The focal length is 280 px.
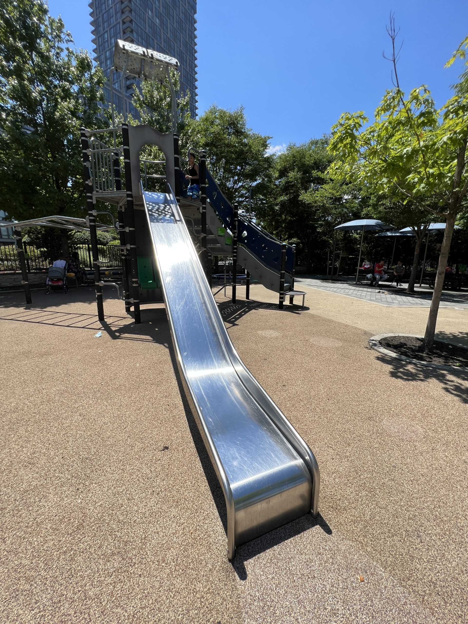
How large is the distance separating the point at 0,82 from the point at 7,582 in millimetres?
18692

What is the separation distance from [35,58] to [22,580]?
1958 centimetres

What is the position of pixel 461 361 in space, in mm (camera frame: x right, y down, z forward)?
(4148, 894, 5070)

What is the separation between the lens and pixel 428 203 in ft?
40.2

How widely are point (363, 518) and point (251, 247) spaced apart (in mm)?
8815

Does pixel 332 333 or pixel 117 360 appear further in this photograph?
pixel 332 333

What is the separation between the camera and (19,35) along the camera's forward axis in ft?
41.9

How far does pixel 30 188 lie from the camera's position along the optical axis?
12375mm

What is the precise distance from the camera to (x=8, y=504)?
213cm

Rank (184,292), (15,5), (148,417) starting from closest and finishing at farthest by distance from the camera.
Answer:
(148,417), (184,292), (15,5)

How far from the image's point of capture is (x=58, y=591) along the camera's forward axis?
5.14 feet

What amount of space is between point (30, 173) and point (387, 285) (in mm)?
20917

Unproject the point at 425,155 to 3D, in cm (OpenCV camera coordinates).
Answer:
(316, -258, 459)

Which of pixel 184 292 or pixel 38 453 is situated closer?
pixel 38 453

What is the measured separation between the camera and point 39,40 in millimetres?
13242

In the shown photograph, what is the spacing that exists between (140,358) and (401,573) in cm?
427

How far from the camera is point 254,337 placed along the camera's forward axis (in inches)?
248

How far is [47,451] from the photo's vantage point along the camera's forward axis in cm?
271

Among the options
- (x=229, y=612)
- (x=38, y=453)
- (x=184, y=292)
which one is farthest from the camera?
(x=184, y=292)

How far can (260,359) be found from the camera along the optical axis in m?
5.00

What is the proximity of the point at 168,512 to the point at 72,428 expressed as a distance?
162 cm

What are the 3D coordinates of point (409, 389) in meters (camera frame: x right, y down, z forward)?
(2.55, 1.12, 4.04)
